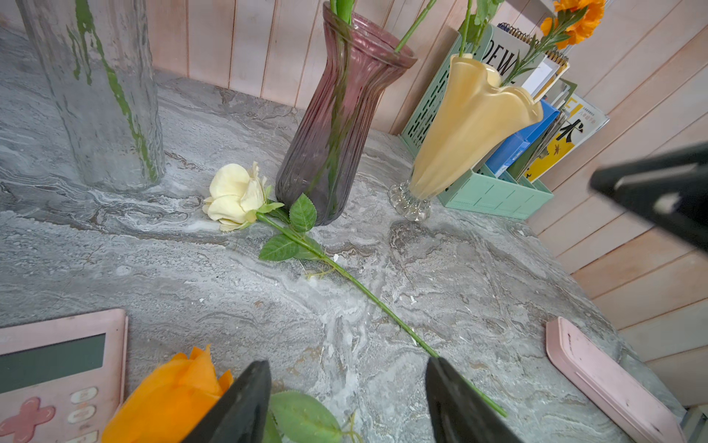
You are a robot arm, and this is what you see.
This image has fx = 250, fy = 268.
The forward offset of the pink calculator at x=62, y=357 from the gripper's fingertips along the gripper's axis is 5 cm.
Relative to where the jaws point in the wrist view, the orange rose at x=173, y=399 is 5 cm down.
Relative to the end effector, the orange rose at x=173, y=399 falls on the left.
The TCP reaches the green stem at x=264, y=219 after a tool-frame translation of 10 cm left, 4 cm down and 20 cm forward.
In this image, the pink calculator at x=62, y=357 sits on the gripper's left.
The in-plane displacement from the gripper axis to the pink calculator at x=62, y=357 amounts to 19 cm left and 6 cm down.
